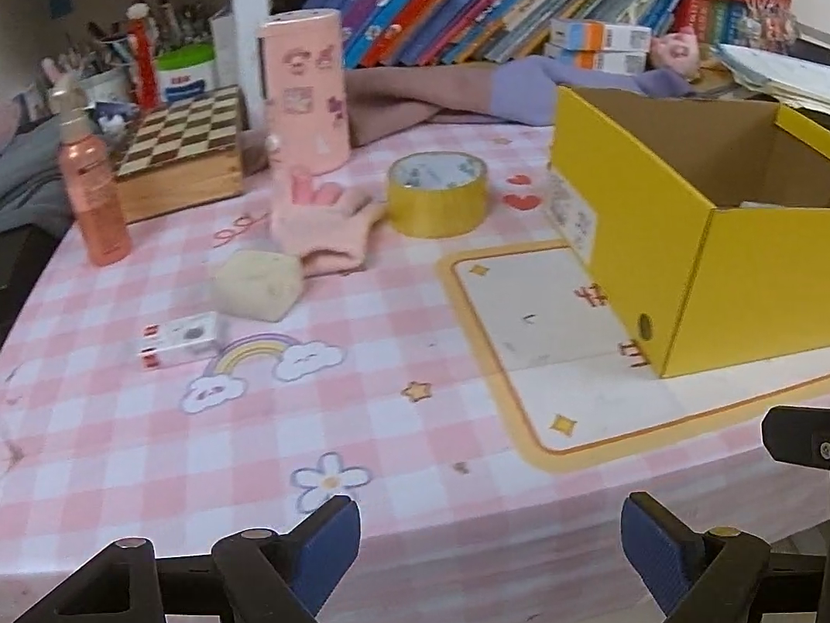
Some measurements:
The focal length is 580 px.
Q1. Let me know whether the yellow tape roll at (437, 192) exceeds 20cm in width.
A1. no

Q2. Work out how far the yellow tape roll at (437, 192) is from the camera's viewpoint.
A2. 43.7cm

Q3. Distance from the pink glove at (325, 227) to the pink bottle at (84, 164)?
A3. 21.7cm

